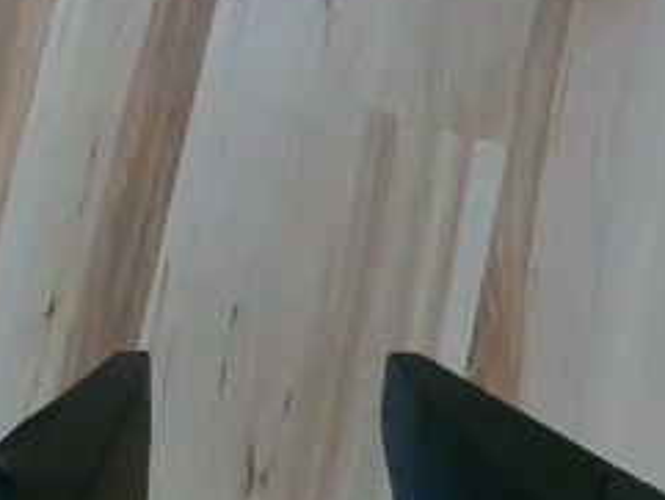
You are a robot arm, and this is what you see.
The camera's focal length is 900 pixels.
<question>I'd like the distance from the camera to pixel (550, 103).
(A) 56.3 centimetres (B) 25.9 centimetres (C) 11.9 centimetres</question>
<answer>B</answer>
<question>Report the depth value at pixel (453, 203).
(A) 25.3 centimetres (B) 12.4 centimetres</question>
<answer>A</answer>
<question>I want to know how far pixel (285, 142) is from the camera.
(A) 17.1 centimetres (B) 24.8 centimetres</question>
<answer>B</answer>
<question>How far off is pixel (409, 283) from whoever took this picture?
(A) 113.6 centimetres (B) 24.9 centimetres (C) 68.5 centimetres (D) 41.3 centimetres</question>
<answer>B</answer>
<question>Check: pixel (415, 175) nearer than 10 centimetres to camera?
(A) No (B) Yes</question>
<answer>A</answer>
